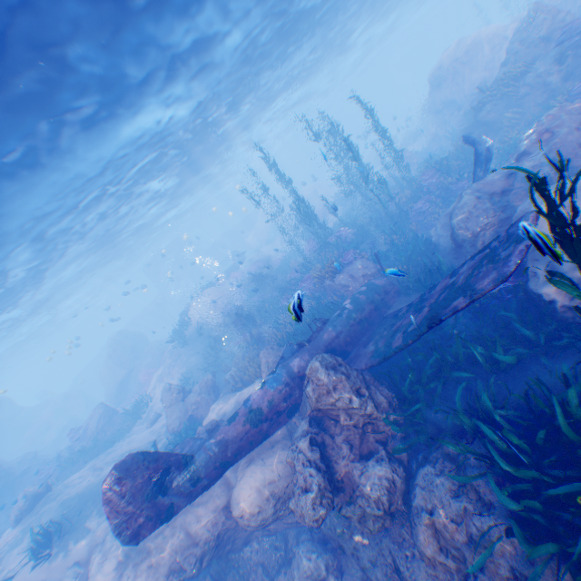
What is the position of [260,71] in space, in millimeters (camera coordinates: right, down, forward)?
(-2100, -15141, 20062)

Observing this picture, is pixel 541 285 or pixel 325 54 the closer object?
pixel 541 285

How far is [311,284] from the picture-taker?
54.7 feet

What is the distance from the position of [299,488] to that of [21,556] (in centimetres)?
1306

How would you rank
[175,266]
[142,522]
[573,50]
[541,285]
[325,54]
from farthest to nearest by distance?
[175,266] > [325,54] > [573,50] > [142,522] > [541,285]

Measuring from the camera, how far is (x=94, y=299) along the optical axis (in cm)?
5300

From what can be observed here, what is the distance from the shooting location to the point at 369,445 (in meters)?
6.98

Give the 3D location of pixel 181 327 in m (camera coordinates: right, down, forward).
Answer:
(-9.20, 3.09, 24.42)

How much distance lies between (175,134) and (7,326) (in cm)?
2518

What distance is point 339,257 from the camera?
1630 cm

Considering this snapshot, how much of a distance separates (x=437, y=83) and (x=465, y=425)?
27.8 metres

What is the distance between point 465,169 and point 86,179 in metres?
20.5

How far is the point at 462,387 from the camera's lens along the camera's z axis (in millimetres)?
6570

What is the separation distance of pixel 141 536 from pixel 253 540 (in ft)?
13.8

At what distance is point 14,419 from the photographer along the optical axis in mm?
33125

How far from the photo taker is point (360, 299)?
10617mm

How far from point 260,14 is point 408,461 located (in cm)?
1949

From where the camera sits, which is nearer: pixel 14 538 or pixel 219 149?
pixel 14 538

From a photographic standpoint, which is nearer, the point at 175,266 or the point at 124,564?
the point at 124,564

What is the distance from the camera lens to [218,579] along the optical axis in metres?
8.96

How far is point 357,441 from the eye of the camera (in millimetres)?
6938

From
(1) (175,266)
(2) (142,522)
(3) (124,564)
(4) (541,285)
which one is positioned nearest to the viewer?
(4) (541,285)

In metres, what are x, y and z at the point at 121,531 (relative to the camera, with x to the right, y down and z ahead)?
(-3.74, 5.32, 6.42)
